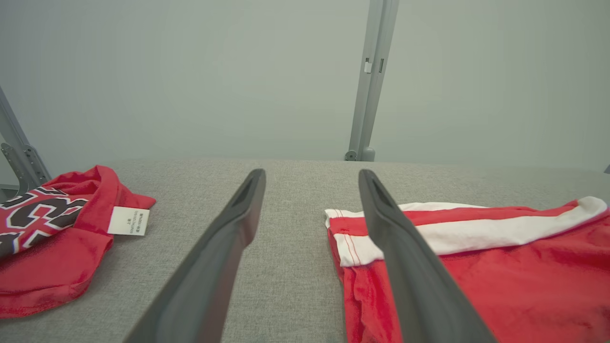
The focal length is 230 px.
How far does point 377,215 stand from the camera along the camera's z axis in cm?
8.1

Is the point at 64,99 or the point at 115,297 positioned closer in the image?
the point at 115,297

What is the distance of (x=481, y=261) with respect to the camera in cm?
19.9

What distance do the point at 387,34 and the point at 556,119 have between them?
2.059ft

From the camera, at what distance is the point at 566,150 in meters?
0.753

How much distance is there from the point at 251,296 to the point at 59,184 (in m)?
0.263

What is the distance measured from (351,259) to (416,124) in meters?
0.615

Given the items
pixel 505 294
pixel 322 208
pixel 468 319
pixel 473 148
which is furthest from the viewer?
pixel 473 148

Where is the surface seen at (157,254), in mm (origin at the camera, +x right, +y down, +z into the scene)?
(-139, 85, 213)

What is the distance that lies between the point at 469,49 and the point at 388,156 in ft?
1.158

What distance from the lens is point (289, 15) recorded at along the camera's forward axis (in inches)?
20.88

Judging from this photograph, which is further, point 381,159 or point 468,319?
point 381,159

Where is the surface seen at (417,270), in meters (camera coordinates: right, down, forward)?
(0.030, 0.029, 0.062)

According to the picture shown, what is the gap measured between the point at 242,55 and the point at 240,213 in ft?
1.900

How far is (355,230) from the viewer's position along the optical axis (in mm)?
219

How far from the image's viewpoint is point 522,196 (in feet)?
1.063

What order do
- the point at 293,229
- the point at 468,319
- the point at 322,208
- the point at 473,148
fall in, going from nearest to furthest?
the point at 468,319 → the point at 293,229 → the point at 322,208 → the point at 473,148

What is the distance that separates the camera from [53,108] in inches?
23.68

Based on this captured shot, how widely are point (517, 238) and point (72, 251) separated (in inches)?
15.49

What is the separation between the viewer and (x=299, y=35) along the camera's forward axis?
1.808 ft

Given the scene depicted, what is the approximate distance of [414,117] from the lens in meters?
0.684

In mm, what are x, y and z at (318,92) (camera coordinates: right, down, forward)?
(34, -190, 622)

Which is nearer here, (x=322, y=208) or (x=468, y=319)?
(x=468, y=319)
